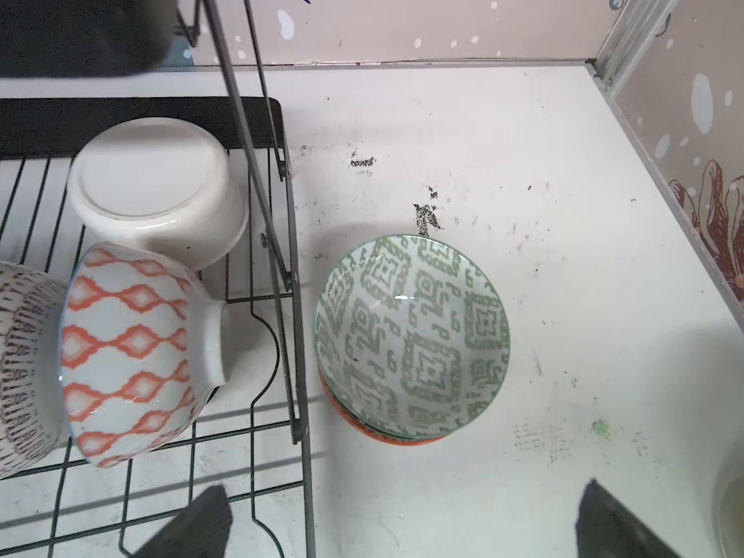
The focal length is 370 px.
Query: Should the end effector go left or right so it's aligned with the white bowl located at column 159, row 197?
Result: The white bowl located at column 159, row 197? left.
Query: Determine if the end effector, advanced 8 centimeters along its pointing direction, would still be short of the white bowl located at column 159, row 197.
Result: Yes
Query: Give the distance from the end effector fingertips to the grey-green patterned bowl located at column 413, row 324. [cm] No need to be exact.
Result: 18 centimeters in a straight line.
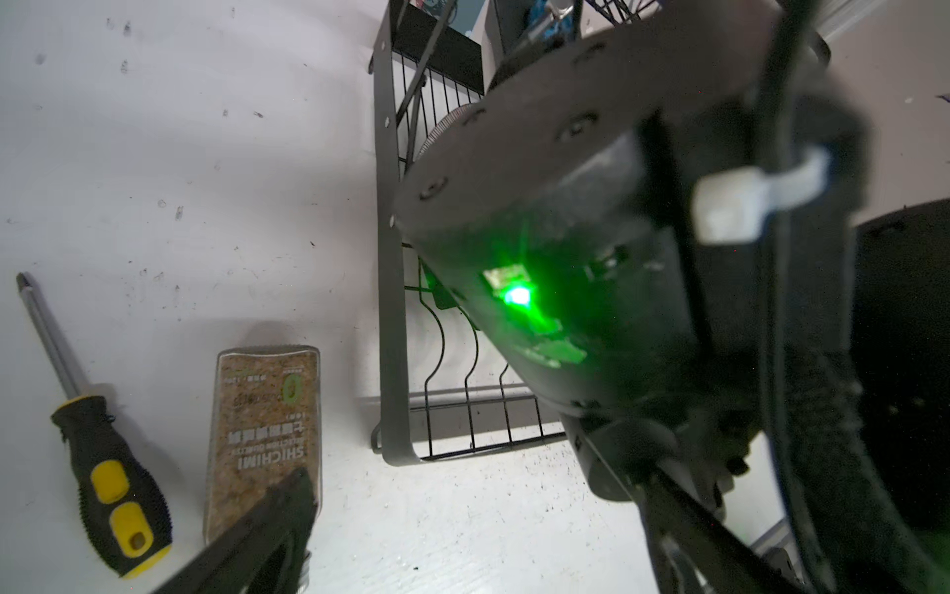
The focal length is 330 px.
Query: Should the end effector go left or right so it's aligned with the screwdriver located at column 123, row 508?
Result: The screwdriver located at column 123, row 508? left.
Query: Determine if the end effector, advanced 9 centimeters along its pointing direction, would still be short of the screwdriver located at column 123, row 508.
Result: No
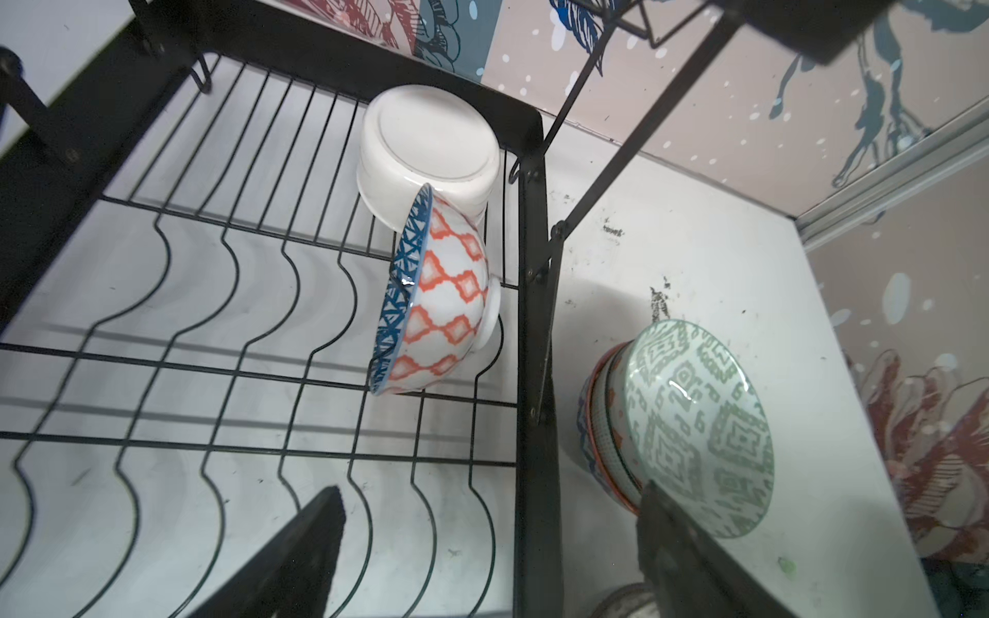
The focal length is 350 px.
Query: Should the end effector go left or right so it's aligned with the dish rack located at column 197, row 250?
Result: The dish rack located at column 197, row 250? left.
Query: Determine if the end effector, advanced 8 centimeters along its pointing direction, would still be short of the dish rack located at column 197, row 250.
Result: Yes
